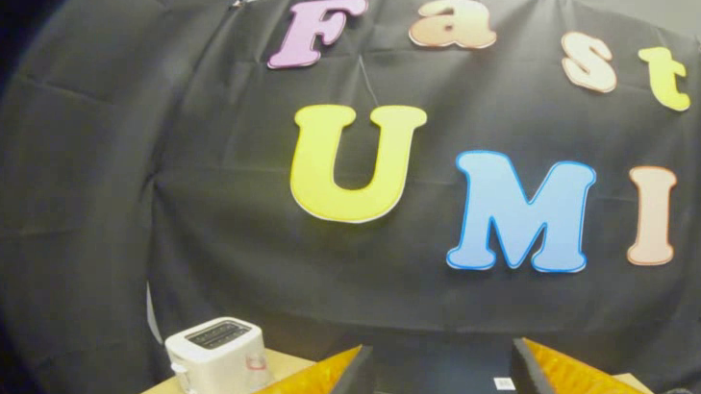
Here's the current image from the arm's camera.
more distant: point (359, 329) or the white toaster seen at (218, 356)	point (359, 329)
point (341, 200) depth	74.8 cm
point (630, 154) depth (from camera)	54.7 cm
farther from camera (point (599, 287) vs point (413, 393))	point (599, 287)
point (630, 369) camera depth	46.8 cm
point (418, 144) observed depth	72.4 cm
